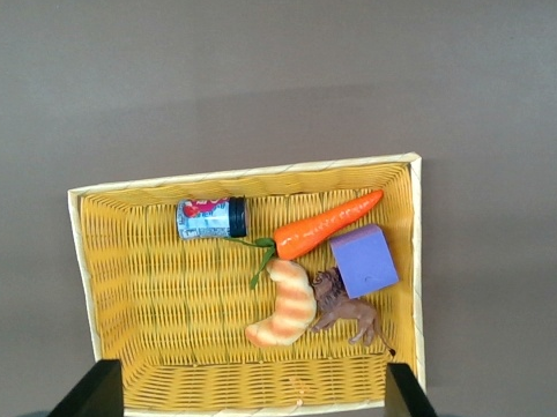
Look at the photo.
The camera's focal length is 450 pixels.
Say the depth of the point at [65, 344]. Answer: about 59.1 cm
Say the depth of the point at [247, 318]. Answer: about 57.2 cm
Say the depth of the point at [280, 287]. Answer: about 53.6 cm
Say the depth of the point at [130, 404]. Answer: about 53.9 cm
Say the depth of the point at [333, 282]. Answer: about 53.2 cm
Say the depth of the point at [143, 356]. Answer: about 58.5 cm
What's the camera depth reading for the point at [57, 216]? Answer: about 56.9 cm
